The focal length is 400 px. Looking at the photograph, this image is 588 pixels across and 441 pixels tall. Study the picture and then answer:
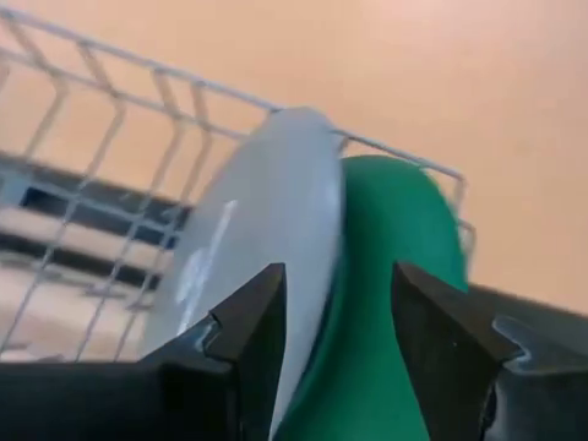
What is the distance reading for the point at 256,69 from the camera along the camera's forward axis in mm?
513

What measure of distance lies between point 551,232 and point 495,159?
114 millimetres

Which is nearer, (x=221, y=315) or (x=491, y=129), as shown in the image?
(x=221, y=315)

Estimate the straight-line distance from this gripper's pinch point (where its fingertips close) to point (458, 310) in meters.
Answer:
0.038

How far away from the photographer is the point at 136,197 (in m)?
0.458

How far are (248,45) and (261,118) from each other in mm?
106

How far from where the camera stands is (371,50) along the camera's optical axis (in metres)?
0.537

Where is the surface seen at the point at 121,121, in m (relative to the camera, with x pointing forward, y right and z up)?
(0.479, -0.204, 0.117)

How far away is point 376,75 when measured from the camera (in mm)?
527

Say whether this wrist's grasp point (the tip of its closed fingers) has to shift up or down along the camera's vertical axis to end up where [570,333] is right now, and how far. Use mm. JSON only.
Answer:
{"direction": "down", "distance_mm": 115}

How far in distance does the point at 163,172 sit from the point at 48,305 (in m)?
0.185

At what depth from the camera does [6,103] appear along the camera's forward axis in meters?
0.472

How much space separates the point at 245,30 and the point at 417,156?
0.910 feet

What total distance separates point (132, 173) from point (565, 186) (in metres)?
0.539

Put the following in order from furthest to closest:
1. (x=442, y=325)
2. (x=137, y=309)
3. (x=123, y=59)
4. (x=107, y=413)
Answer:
(x=123, y=59) → (x=137, y=309) → (x=442, y=325) → (x=107, y=413)

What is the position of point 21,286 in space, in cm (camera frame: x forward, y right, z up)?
(42.2, -28.5, -6.9)

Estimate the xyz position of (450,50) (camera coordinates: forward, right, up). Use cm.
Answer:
(54.9, 21.6, 23.5)

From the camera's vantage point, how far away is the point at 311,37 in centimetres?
53.3

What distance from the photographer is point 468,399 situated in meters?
0.067

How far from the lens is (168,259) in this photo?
1.434 ft

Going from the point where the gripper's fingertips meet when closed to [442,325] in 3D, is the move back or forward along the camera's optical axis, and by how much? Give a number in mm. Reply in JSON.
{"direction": "back", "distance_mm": 34}

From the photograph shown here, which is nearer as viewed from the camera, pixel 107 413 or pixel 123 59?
pixel 107 413

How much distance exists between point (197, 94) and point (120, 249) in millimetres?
206

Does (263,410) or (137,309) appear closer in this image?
(263,410)

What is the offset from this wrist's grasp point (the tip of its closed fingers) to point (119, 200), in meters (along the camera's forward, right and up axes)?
(0.347, -0.210, 0.041)

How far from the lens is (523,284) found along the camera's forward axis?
1.548 ft

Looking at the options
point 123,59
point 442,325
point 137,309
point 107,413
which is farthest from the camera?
point 123,59
